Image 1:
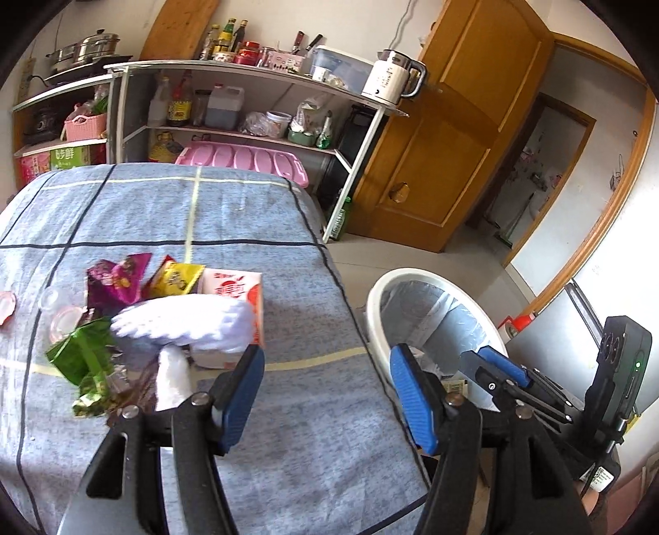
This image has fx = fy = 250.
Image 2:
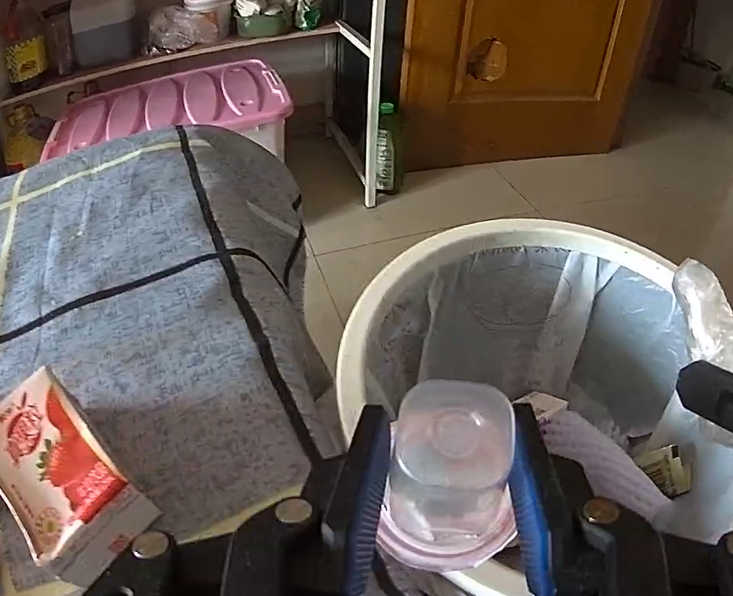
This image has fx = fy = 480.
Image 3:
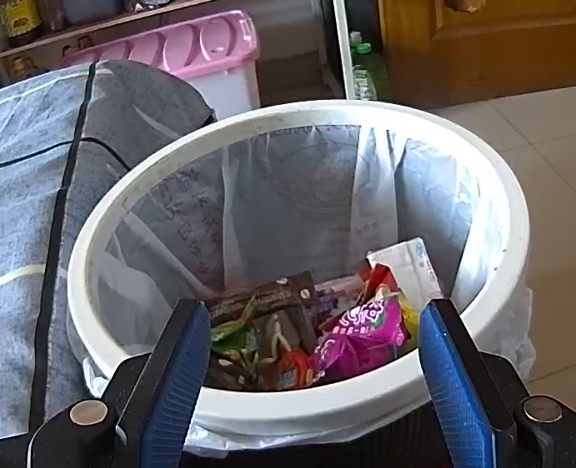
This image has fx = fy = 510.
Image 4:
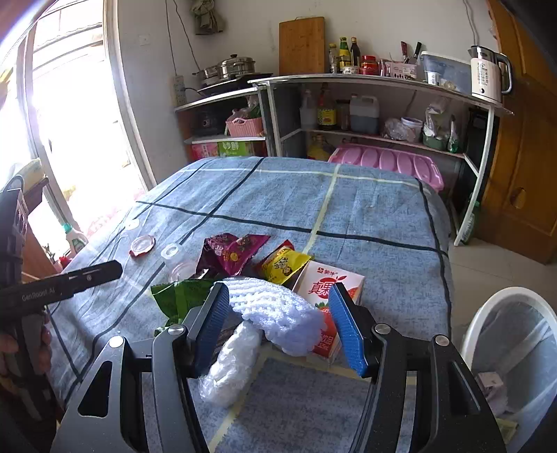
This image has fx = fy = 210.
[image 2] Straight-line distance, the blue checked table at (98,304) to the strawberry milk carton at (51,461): 11.9 centimetres.
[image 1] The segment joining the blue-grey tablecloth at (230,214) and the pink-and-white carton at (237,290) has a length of 16.3 centimetres.
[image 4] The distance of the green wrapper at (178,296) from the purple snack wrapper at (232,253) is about 6.3 centimetres.
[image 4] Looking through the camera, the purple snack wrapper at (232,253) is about 19.0 centimetres away.
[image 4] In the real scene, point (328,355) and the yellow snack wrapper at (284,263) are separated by 9.2 centimetres, point to point.
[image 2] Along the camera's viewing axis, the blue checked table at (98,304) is 24.6 centimetres out.
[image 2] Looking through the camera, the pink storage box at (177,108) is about 88.7 centimetres away.
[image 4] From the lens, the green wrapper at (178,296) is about 16.4 centimetres away.
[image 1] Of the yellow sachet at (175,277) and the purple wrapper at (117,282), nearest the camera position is the purple wrapper.
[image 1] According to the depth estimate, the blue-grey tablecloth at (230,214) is 30.7 centimetres from the camera.
